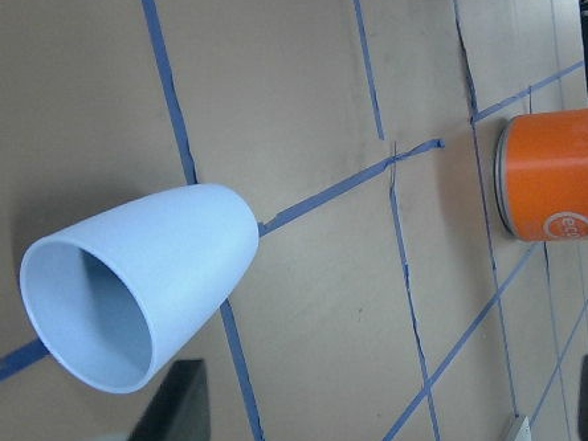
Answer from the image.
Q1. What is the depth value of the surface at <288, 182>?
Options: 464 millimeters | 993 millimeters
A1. 464 millimeters

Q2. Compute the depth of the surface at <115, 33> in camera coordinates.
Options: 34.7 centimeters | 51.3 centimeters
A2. 34.7 centimeters

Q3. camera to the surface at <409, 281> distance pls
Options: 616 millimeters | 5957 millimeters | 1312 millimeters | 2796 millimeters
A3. 616 millimeters

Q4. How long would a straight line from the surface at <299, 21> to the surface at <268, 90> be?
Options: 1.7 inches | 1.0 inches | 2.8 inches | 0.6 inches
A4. 2.8 inches

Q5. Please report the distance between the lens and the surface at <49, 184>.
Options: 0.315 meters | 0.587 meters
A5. 0.315 meters

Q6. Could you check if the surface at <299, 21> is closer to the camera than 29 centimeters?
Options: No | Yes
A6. No

